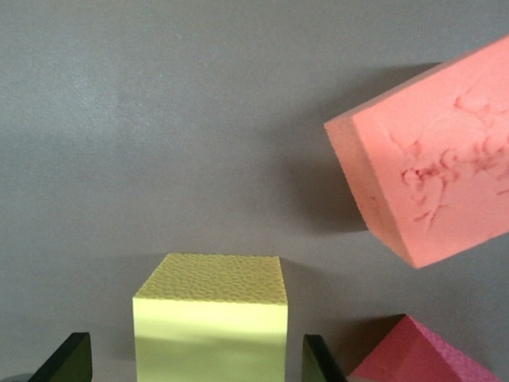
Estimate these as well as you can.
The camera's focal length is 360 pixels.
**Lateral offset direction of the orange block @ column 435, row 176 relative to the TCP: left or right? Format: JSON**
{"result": "right"}

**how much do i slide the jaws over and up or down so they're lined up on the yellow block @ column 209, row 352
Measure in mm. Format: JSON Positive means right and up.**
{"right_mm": 7, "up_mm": 14}

